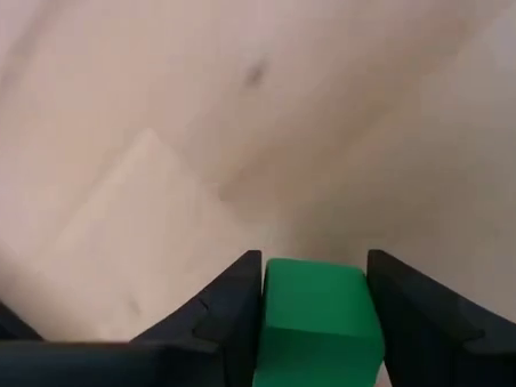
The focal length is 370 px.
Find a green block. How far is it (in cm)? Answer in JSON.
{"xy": [322, 343], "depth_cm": 7.9}
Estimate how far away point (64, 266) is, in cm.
14.4
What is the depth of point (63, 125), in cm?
12.2
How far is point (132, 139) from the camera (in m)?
0.120
